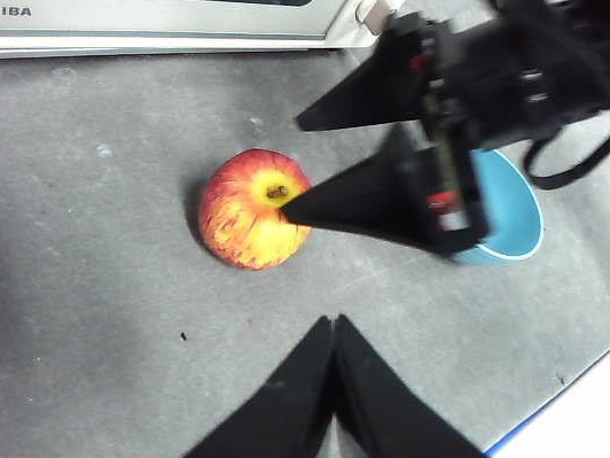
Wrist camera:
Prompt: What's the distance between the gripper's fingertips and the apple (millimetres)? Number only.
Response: 197

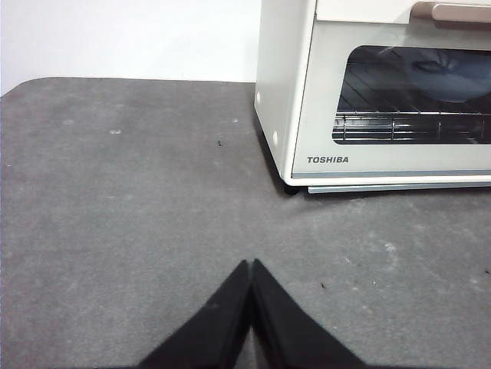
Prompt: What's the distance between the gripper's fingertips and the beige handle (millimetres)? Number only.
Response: 234

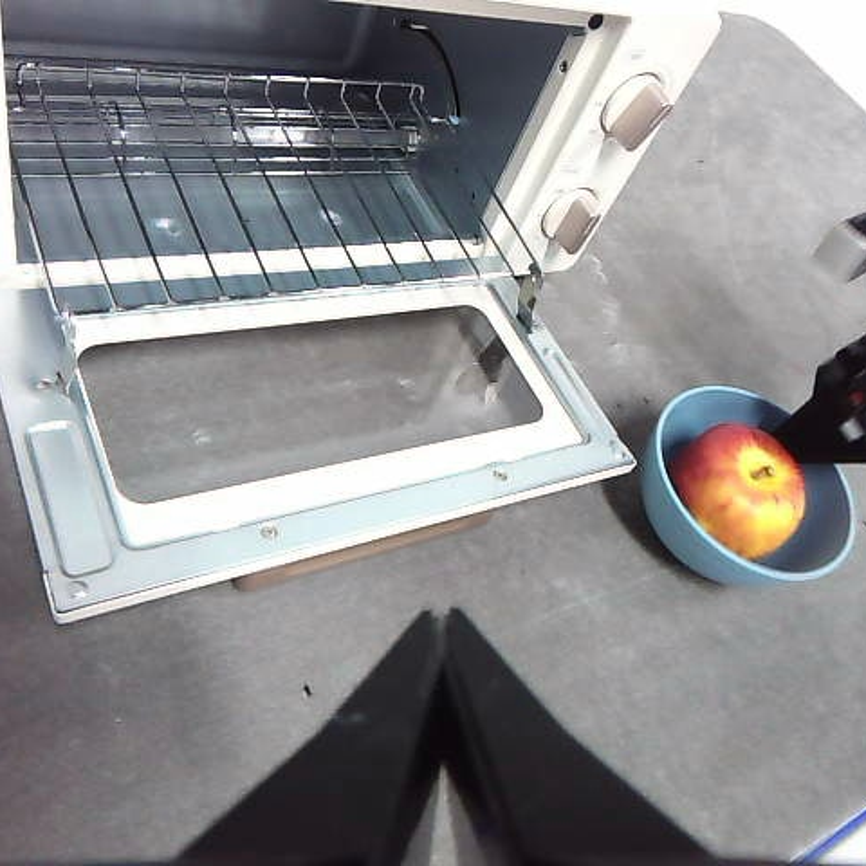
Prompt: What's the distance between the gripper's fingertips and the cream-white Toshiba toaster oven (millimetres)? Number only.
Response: 344

